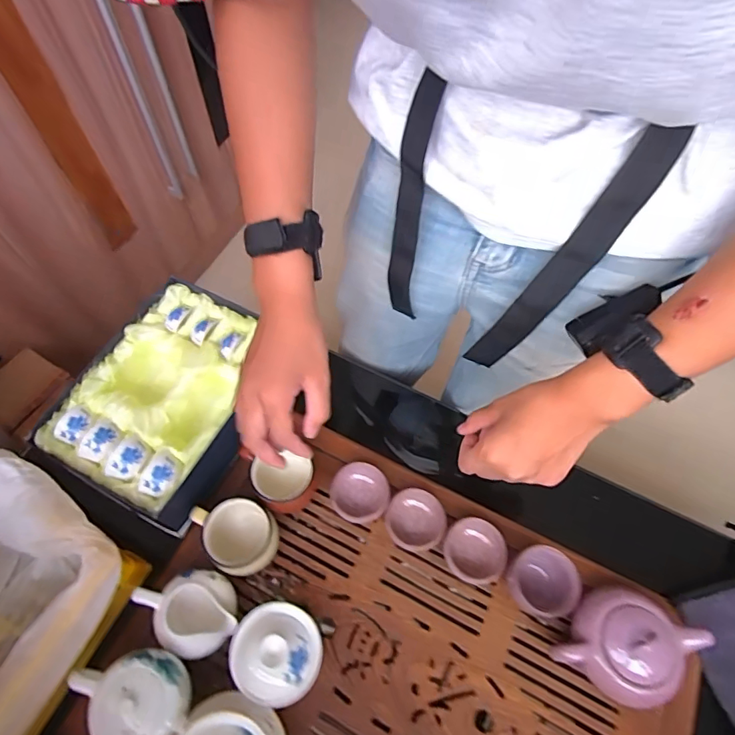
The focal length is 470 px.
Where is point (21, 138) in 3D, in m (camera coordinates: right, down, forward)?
(-0.588, -0.389, 0.802)

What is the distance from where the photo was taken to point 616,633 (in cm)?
45.4

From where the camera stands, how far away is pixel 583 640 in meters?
0.461

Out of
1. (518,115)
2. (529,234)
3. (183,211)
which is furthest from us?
(183,211)

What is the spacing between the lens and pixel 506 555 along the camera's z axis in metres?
0.507

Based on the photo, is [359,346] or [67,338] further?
[67,338]

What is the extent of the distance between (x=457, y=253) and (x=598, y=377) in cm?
18.0

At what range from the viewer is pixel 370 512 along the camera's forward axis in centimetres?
53.0

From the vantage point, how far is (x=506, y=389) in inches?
21.01

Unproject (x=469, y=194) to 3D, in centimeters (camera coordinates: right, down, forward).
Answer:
(8.1, -13.8, 37.6)

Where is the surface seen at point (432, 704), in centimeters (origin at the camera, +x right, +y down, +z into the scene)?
(6.5, 33.5, 46.9)

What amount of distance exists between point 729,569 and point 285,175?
63.4 cm

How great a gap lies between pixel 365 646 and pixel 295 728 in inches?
3.77

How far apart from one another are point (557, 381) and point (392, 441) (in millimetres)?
569

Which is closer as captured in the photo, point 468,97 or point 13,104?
point 468,97

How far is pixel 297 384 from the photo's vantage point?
1.285 ft

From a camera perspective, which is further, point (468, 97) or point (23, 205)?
point (23, 205)

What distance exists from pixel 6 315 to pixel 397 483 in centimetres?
86.5

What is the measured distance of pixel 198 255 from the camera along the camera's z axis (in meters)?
1.299

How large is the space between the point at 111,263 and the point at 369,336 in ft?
2.600

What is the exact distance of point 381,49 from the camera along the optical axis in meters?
0.391

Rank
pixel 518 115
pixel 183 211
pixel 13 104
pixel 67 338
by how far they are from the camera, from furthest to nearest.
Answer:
pixel 183 211
pixel 67 338
pixel 13 104
pixel 518 115

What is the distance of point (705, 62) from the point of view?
6.92 inches
